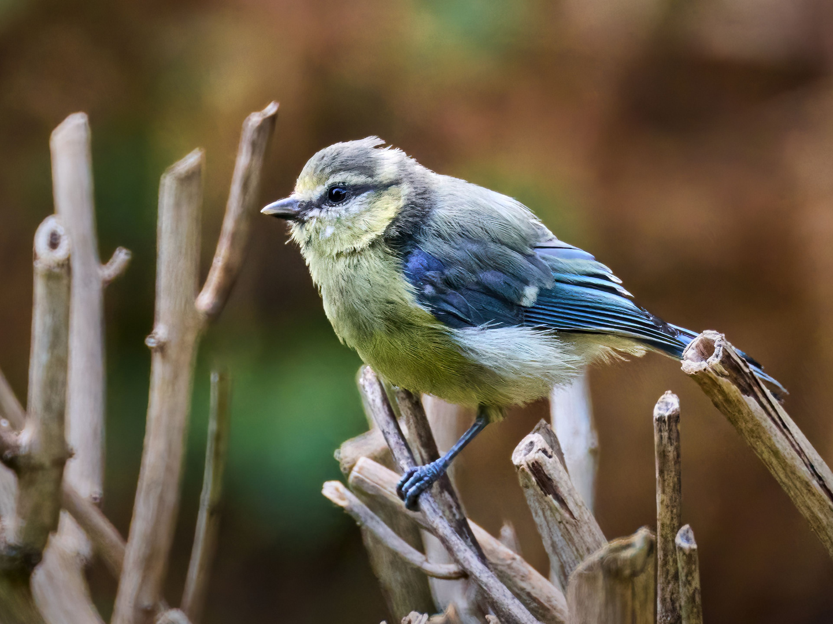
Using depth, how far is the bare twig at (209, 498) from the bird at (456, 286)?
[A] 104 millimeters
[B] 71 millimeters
B
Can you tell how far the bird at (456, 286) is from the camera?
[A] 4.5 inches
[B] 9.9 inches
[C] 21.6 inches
B
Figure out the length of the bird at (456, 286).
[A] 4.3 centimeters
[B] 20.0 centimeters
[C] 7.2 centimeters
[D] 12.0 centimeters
D
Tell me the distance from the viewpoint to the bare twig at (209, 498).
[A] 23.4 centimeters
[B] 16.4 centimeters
A
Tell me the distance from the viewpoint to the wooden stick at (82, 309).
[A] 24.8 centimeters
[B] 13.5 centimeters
A
